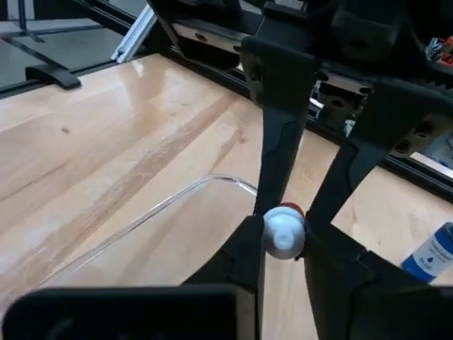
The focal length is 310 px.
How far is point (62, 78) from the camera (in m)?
0.370
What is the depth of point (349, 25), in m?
0.105
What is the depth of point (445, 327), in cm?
3.7
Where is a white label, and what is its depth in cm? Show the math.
Location: (432, 256)
Edges: (423, 269), (444, 248)
Apparent size = sqrt((444 - 423)^2 + (269 - 248)^2) = 30 px
Actual size ≈ 3.1 cm
Distance = focal length * actual size / apparent size = 310 * 3.1 / 30 = 32.0 cm
